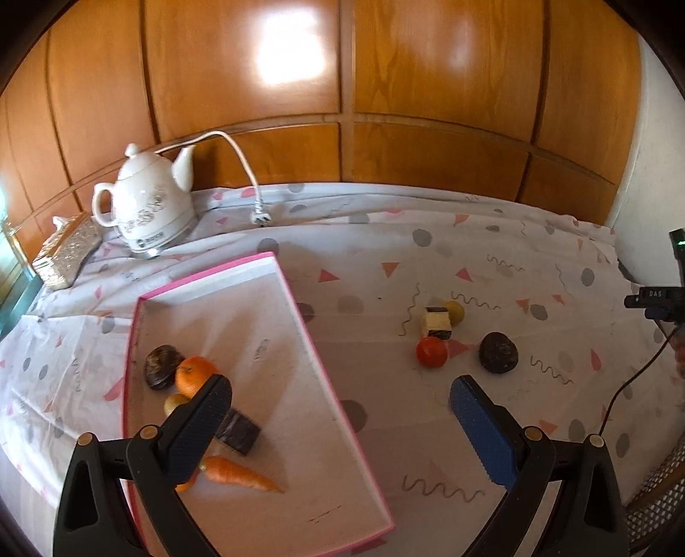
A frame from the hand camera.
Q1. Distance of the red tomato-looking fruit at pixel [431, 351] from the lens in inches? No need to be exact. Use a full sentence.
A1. The distance from the camera to the red tomato-looking fruit at pixel [431, 351] is 9 in.

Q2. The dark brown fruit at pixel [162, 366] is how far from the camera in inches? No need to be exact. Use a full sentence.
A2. The camera's distance to the dark brown fruit at pixel [162, 366] comes out to 8 in.

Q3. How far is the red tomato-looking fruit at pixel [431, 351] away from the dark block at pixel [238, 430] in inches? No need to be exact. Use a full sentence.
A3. The distance of the red tomato-looking fruit at pixel [431, 351] from the dark block at pixel [238, 430] is about 7 in.

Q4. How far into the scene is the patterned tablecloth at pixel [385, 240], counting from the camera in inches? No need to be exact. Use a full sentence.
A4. The distance from the camera to the patterned tablecloth at pixel [385, 240] is 14 in.

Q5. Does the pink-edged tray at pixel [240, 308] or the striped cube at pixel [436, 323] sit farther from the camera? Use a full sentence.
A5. In terms of distance to the camera, between the pink-edged tray at pixel [240, 308] and the striped cube at pixel [436, 323] the larger belongs to the pink-edged tray.

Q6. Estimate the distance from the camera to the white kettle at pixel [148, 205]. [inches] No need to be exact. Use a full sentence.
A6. As far as I can tell, the white kettle at pixel [148, 205] is 12 in from the camera.

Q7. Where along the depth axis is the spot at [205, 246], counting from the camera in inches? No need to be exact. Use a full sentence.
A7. Relative to the camera, the spot at [205, 246] sits at a depth of 13 in.

